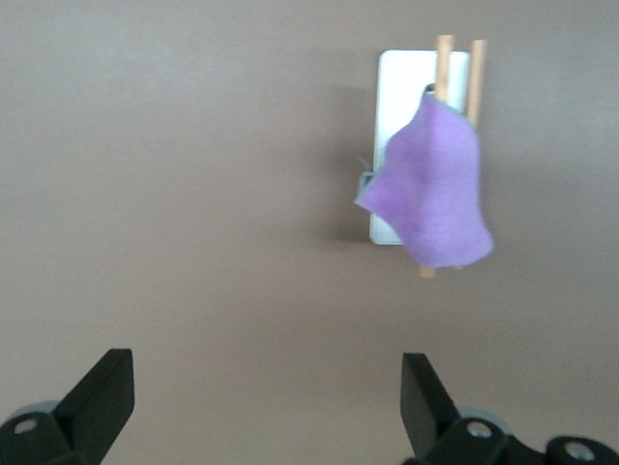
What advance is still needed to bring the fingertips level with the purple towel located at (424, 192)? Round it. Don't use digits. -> twenty-nine centimetres
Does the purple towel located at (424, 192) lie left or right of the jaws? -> right
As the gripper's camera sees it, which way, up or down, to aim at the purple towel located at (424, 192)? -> up
